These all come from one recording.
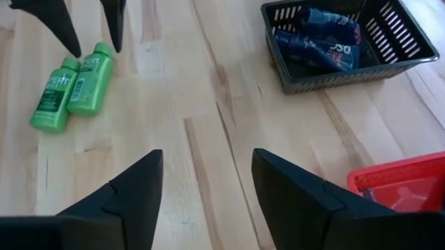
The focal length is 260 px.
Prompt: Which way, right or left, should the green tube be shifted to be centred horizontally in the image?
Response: right

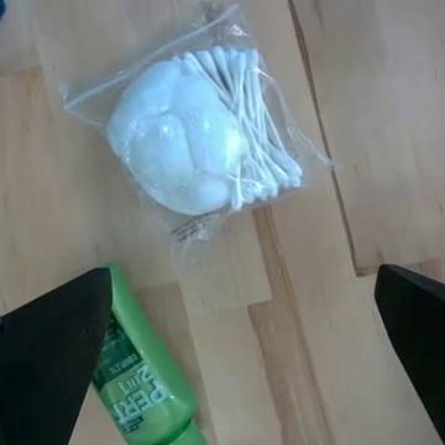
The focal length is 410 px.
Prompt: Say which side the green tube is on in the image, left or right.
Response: left

